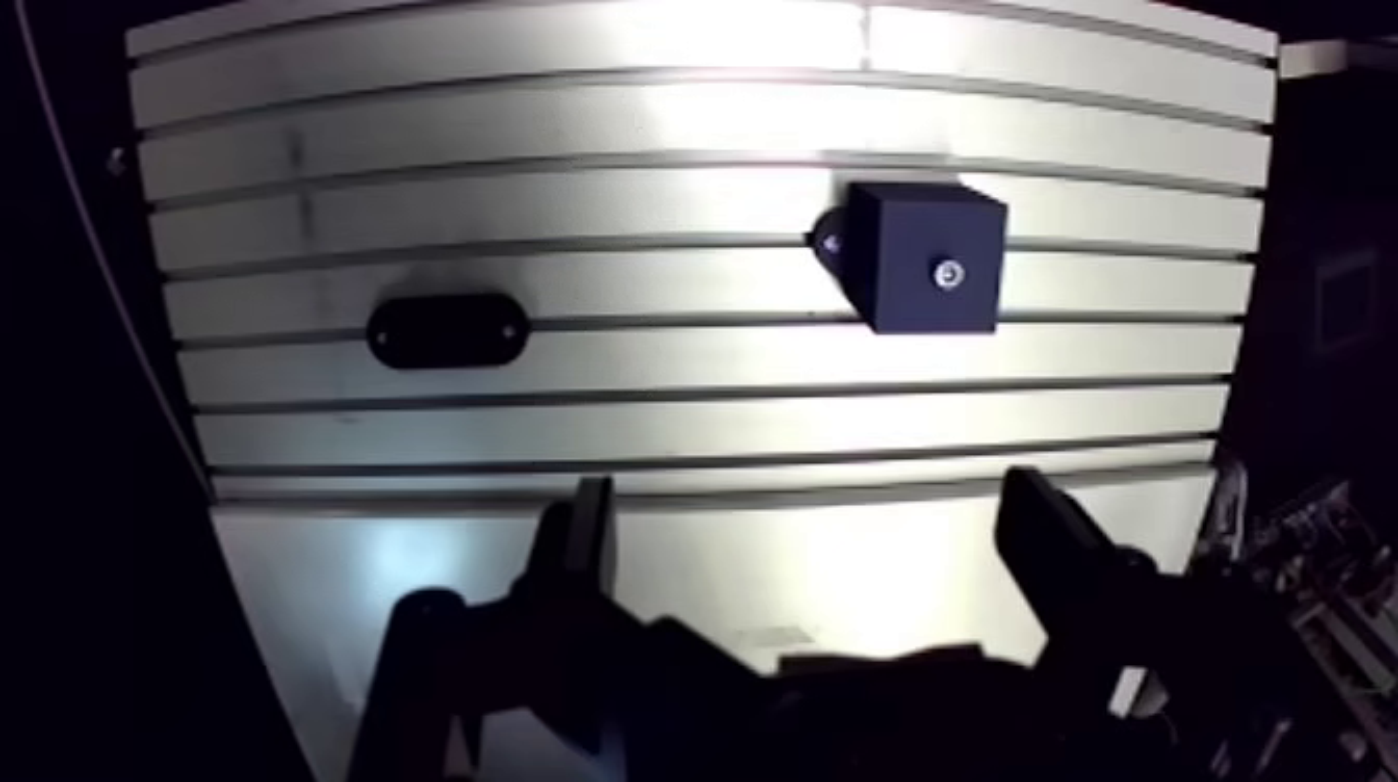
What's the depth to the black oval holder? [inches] ~19 inches
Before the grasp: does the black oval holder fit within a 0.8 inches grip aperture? no
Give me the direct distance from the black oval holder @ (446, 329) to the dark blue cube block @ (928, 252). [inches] ~11 inches
